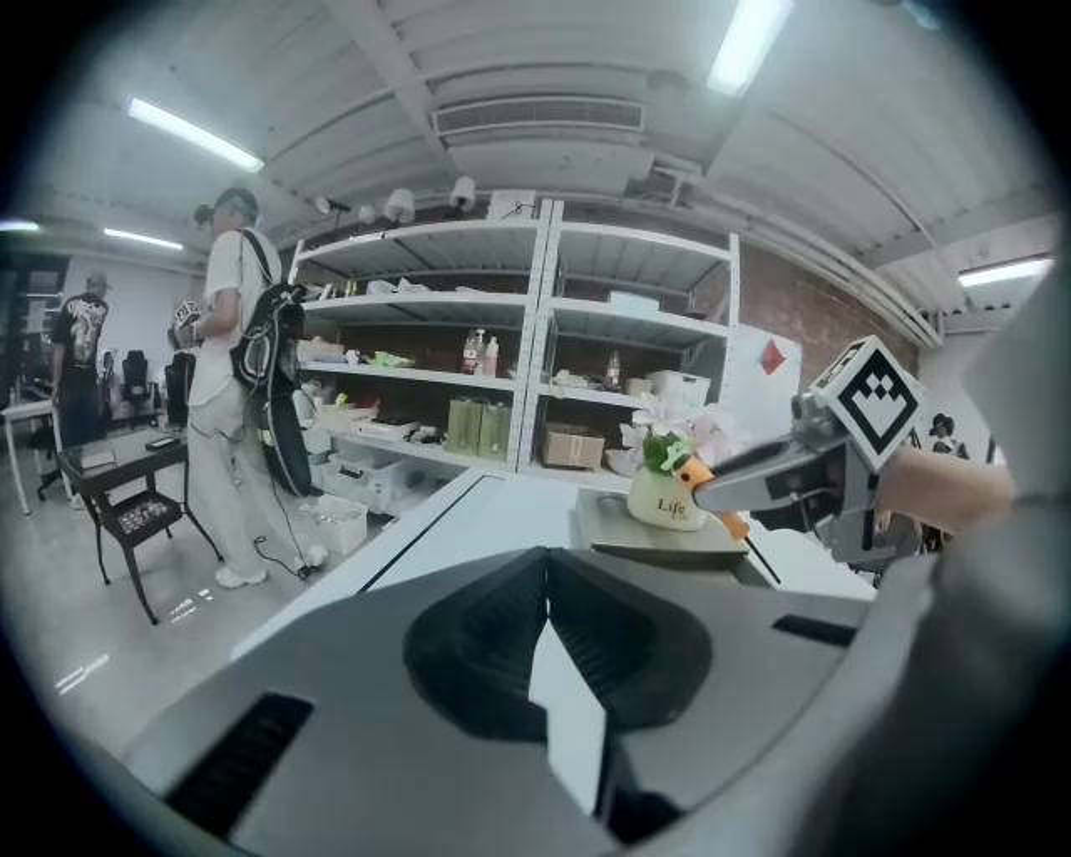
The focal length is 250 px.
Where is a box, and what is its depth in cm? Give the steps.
Location: (566, 444)
Edges: (545, 442), (601, 450)
Span in the image = √((601 − 545)² + (450 − 442)²) = 57 px
Physical span ≈ 29.2 cm
Depth = focal length × physical span ÷ span in the image = 250 × 29.2 ÷ 57 = 128.1 cm
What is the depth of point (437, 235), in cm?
118.6
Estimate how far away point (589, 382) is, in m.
1.26
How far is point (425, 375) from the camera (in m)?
1.26
